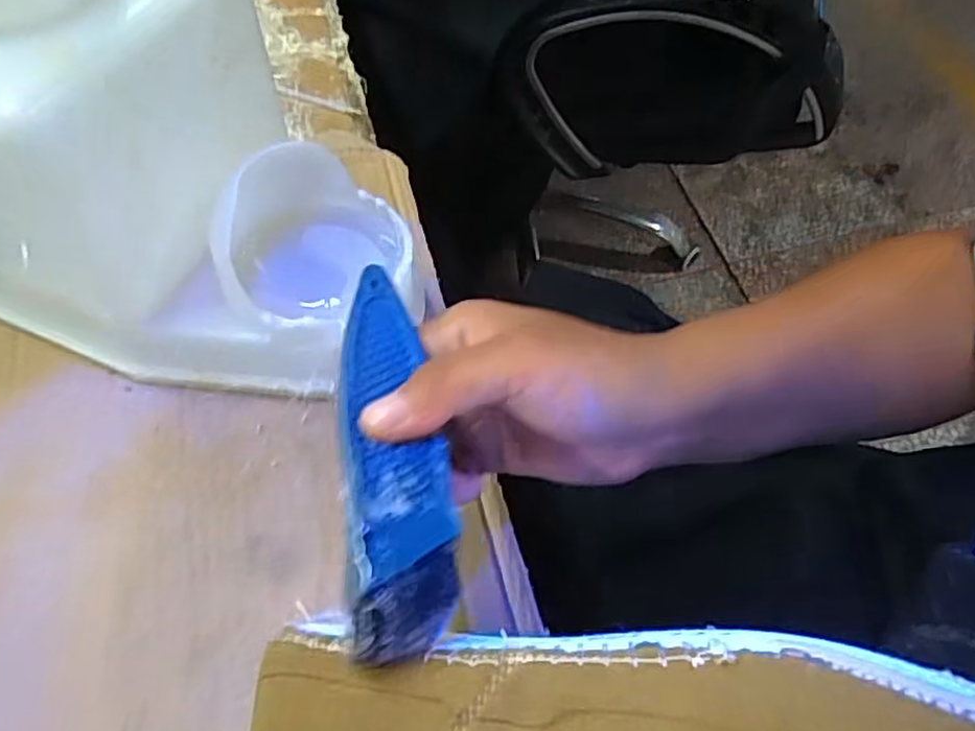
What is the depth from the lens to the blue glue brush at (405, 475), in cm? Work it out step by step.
Opposite edges: (380, 266), (400, 661)
Real size across the view ≈ 13.3 cm
Size in the image = √((400 − 380)² + (661 − 266)²) = 396 px
Focal length ≈ 720 px
Depth = focal length × real size ÷ size in the image = 720 × 13.3 ÷ 396 = 24.2 cm
